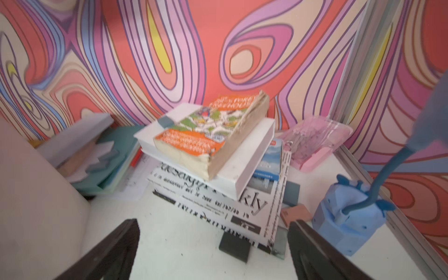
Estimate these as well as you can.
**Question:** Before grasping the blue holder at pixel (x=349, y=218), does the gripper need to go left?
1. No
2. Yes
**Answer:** 1

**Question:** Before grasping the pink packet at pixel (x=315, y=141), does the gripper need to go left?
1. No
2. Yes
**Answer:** 1

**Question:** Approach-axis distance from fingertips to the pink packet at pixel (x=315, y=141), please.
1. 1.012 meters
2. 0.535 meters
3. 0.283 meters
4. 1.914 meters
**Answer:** 3

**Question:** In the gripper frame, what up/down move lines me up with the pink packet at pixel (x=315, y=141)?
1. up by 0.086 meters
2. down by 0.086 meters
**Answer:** 2

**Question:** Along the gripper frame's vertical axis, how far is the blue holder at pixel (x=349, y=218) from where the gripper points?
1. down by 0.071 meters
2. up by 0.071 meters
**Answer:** 1

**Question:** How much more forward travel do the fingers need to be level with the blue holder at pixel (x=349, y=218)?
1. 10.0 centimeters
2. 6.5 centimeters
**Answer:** 2

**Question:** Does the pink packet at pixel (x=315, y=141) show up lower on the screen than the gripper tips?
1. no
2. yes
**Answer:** 1

